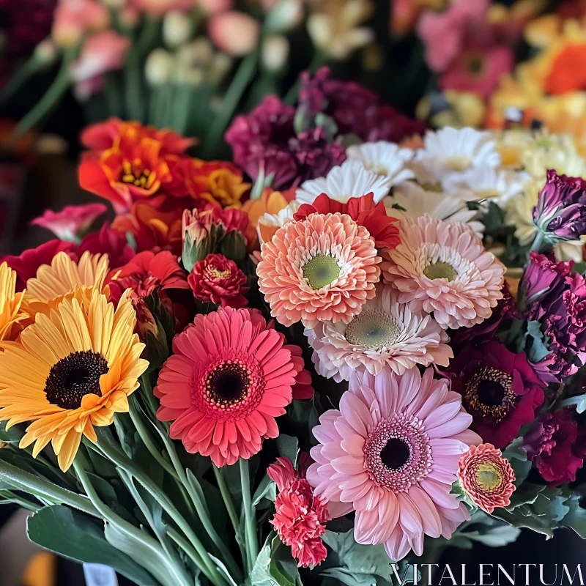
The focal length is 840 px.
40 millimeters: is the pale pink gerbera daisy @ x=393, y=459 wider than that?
yep

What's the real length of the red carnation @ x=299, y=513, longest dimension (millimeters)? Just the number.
63

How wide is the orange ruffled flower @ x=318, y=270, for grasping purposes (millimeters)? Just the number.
69

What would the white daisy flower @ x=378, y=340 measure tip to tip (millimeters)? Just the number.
78

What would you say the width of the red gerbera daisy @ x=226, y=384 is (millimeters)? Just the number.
90

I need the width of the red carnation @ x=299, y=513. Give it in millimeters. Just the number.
33

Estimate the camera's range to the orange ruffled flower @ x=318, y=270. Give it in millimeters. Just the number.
503

